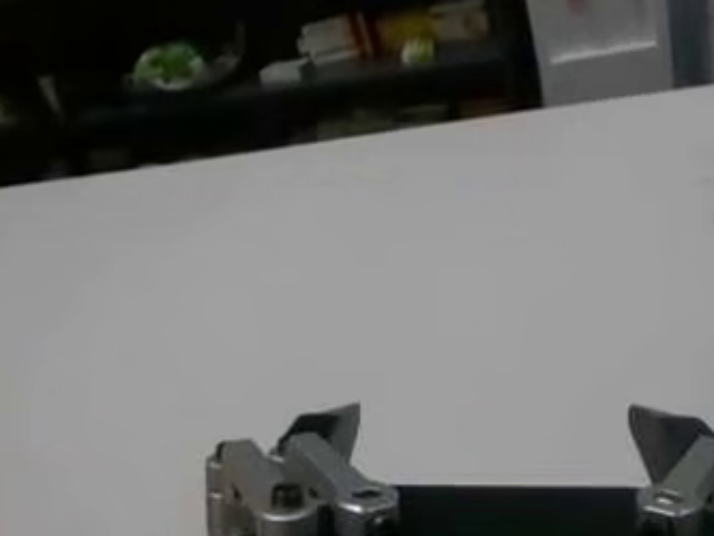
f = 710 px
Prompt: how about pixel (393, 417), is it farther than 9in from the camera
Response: yep

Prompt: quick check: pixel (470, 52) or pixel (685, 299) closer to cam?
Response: pixel (685, 299)

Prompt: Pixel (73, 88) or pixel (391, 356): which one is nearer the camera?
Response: pixel (391, 356)

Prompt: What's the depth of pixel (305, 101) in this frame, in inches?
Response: ~85.8in

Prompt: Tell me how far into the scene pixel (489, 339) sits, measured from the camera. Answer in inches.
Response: ~16.6in

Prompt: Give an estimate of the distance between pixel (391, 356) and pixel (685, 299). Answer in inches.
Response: ~7.1in

